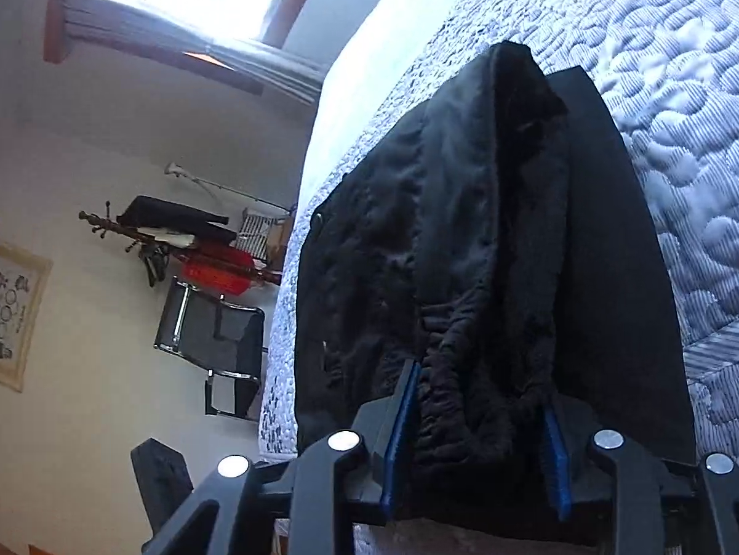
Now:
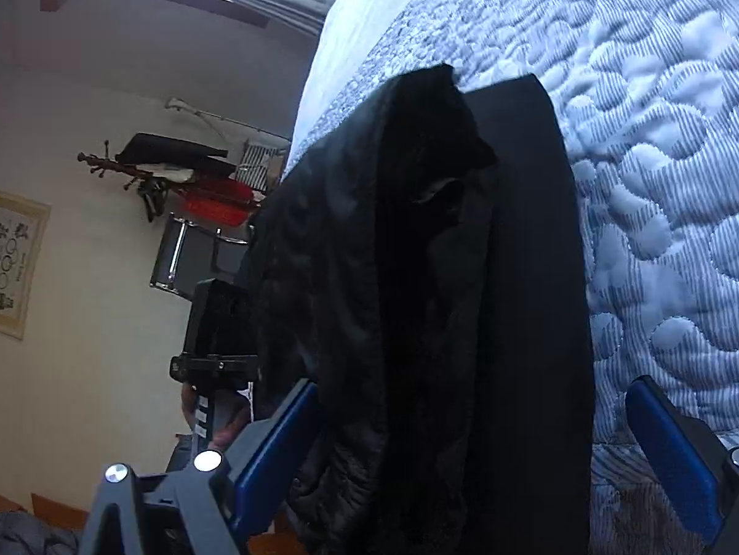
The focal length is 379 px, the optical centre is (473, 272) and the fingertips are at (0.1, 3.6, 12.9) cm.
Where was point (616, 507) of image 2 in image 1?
[707, 400]
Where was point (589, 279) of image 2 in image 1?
[647, 204]
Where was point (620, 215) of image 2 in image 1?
[657, 161]
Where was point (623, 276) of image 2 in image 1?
[670, 201]
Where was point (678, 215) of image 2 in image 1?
[700, 148]
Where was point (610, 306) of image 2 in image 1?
[664, 226]
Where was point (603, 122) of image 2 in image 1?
[631, 103]
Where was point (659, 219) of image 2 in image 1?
[687, 156]
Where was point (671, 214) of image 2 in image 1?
[695, 150]
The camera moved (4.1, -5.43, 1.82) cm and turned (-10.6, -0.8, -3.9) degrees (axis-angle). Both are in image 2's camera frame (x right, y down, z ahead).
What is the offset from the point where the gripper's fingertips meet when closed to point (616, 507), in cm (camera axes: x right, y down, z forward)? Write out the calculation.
Same point in image 1: (707, 400)
Lens distortion: too large to triangulate
Depth by eye ≈ 11.2 cm
Right of the camera ≈ 5.2 cm
Down from the camera ≈ 8.6 cm
From the fingertips = (right, down, depth) - fingertips = (5.2, 8.6, 11.2) - (0.1, 3.6, 12.9) = (5.1, 5.0, -1.7) cm
If I closed now, would that point be between the fingertips? no
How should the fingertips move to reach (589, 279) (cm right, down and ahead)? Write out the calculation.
Same point in image 1: (647, 204)
Lens distortion: noticeable, but triangulation still works here
Without the rotation = (647, 204) rotated by (10.6, 0.8, 3.9) degrees = (669, 141)
Shift in y = 141 - 279 = -138 px
Pixels from centre = 141 - 272 = -131 px
Depth = (focal length * move down - pixels from centre * move ahead) / shift = (379 * (-5.43) - (-131) * 1.82) / (-138) = (-2057.97 - (-238.42)) / (-138) = -1819.55 / (-138) = 13.2 cm
Right of the camera ≈ 4.2 cm
Down from the camera ≈ 0.2 cm
From the fingertips = (right, down, depth) - fingertips = (4.2, 0.2, 13.2) - (0.1, 3.6, 12.9) = (4.1, -3.4, 0.3) cm
If I closed now, would that point be between the fingertips? no
